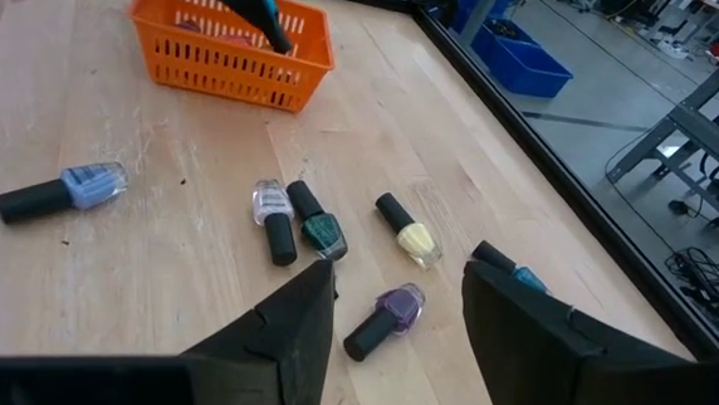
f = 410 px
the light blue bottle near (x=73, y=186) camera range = 22.0 cm
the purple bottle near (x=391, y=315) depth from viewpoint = 23.6 cm
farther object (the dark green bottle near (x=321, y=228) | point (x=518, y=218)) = Point (x=518, y=218)
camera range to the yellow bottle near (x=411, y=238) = 28.9 cm
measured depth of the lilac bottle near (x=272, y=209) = 25.8 cm
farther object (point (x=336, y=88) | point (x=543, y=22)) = Point (x=543, y=22)
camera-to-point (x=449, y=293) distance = 28.5 cm
